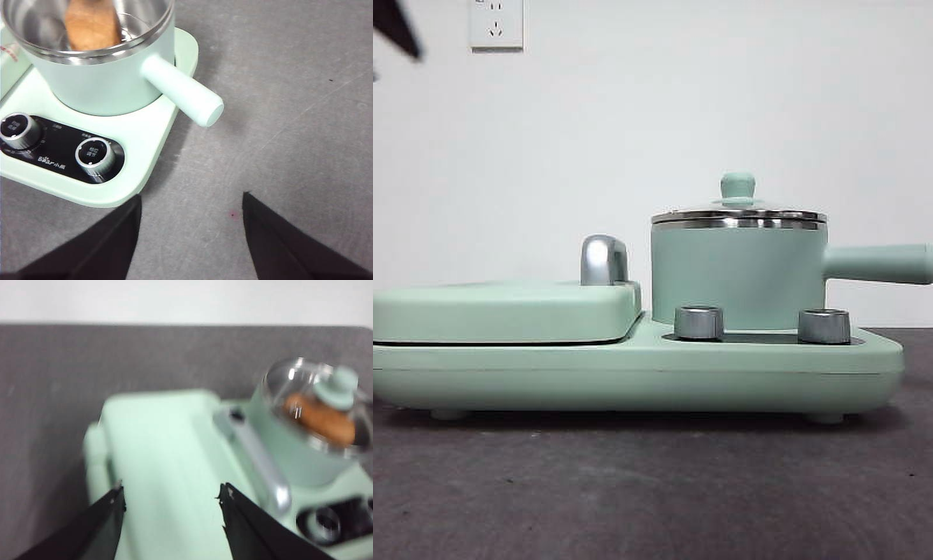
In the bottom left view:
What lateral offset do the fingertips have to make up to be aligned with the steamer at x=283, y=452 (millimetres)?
right by 127 millimetres
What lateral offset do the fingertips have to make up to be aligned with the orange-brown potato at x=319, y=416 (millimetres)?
right by 171 millimetres
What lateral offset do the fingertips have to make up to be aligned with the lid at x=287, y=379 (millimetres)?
right by 154 millimetres
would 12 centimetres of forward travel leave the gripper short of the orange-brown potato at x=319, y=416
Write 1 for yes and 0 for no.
1
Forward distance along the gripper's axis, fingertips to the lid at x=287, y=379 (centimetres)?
28.8 centimetres
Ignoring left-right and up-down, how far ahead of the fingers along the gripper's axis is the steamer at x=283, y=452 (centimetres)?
20.2 centimetres
